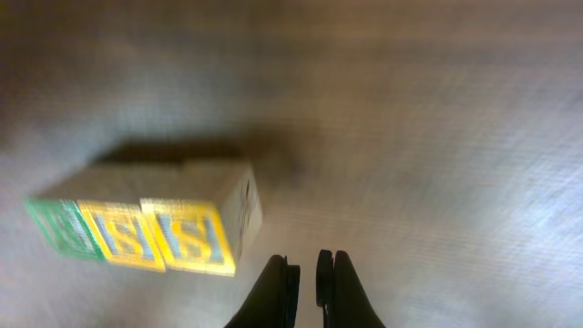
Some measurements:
### What advance is still needed to bring the fingertips level with the green-bordered cube at pixel (69,226)? (Unit: metres)
0.025

### Is the green-bordered cube at pixel (69,226) located on the left relative to the gripper in this image? (yes/no)
Yes

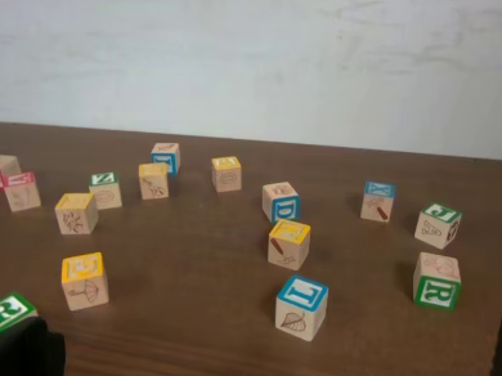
### What advance is still needed to bring the fingertips level with the green-bordered cube at pixel (435,290)? (Unit: metres)
0.201

### Is the green-bordered cube at pixel (435,290) located on the left relative to the gripper in this image? (yes/no)
No

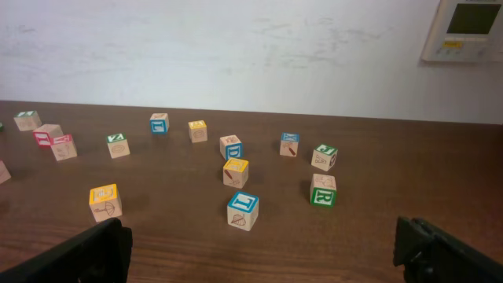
### What advance is still needed to bring the fingertips level with the green-bordered cube at pixel (324,189)? (Unit: metres)
0.215

### Is the green-bordered cube at pixel (324,189) located on the left relative to the gripper in this image? (yes/no)
No

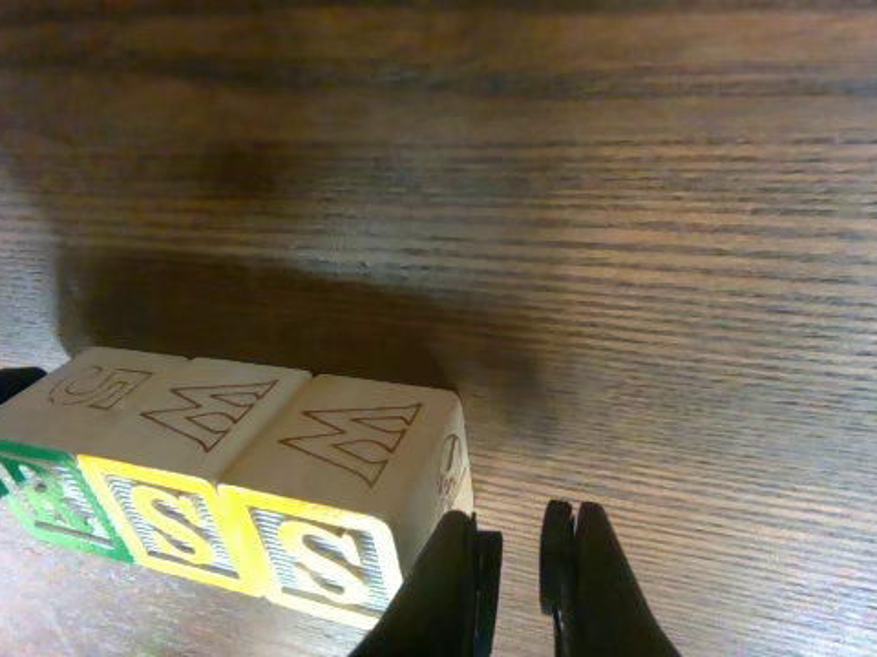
### What advance is still needed to bring the fingertips level with the green-bordered cube at pixel (35,475)? (Unit: metres)
0.015

### Is the green-bordered cube at pixel (35,475) located on the left relative to the gripper in this image? (yes/no)
Yes

